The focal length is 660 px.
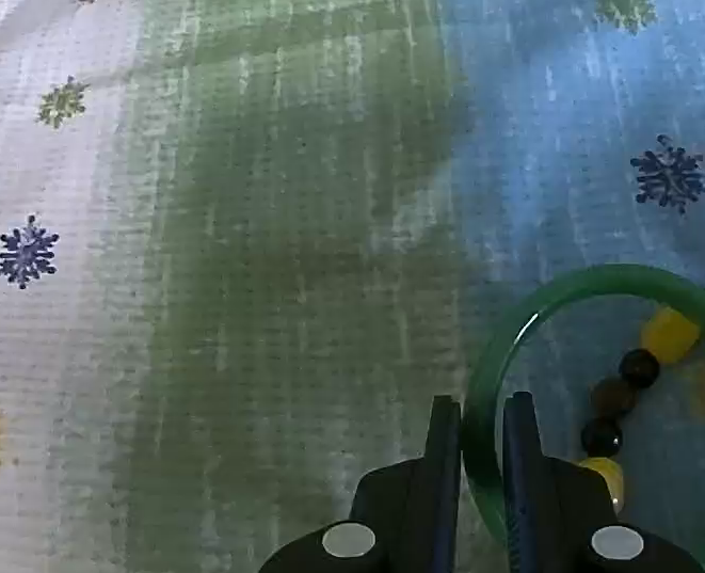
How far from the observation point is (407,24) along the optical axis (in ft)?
0.631

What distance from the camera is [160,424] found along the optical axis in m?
0.155

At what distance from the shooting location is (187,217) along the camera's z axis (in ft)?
0.589

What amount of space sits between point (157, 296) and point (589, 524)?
12.6 centimetres

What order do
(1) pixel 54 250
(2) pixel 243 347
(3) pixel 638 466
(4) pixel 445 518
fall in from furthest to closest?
(1) pixel 54 250, (2) pixel 243 347, (3) pixel 638 466, (4) pixel 445 518

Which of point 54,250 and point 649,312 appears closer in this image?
point 649,312

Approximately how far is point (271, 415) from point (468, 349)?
4.9 cm

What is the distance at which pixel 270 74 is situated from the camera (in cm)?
19.4

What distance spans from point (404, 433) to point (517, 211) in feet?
0.206

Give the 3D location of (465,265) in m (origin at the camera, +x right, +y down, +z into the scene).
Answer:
(0.028, -0.005, 0.160)

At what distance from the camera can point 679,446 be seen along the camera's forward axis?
13.3 cm

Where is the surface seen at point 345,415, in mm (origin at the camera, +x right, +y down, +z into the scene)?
(-2, 30, 150)

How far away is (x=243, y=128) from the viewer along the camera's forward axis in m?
0.188

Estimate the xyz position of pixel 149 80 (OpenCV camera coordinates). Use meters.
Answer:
(-0.069, -0.066, 0.203)

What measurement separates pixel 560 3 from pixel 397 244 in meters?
0.096

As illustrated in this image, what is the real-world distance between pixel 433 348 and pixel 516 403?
0.129ft

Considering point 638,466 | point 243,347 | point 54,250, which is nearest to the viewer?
point 638,466

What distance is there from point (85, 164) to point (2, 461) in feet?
0.303

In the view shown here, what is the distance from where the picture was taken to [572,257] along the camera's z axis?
0.508 feet

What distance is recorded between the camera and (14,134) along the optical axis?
20.5 cm

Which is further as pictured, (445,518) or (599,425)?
(599,425)

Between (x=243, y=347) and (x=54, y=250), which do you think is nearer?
(x=243, y=347)

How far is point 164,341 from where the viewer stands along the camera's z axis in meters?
0.165
